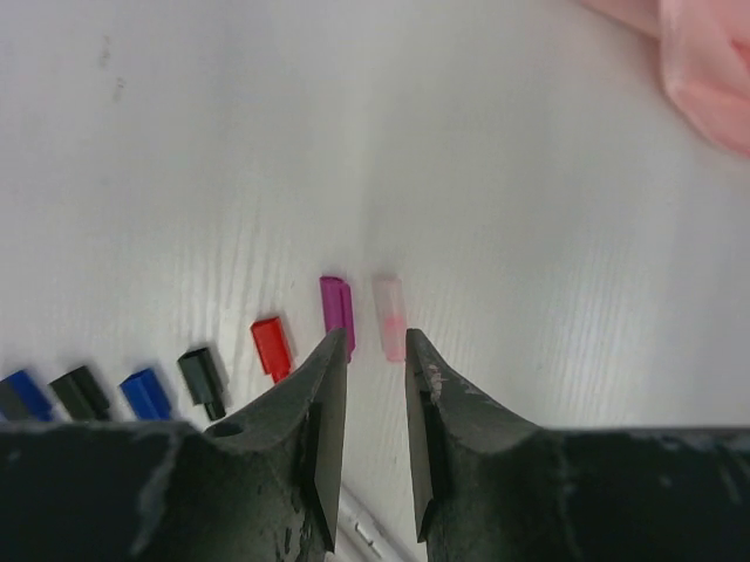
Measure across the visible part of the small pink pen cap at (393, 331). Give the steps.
Actual size ~ 4.2 cm
Endpoints: (385, 276), (398, 361)
Size in pixels = sqrt((398 - 385)**2 + (361 - 276)**2) = 86 px
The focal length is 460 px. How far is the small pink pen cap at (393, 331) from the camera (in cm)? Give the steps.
Depth = focal length * actual size / size in pixels = 460 * 4.2 / 86 = 22.5 cm
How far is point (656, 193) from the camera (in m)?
0.226
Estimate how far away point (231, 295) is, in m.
0.212
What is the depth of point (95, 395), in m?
0.208
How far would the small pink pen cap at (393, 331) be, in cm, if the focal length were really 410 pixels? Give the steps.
Depth = focal length * actual size / size in pixels = 410 * 4.2 / 86 = 20.0 cm
